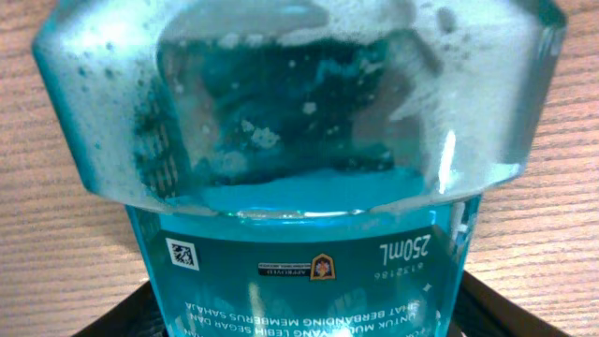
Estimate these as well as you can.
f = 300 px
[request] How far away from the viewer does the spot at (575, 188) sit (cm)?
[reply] 8.6
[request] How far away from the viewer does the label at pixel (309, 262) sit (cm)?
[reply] 5.3
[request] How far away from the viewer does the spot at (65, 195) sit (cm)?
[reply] 8.4
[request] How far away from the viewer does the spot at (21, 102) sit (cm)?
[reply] 7.4
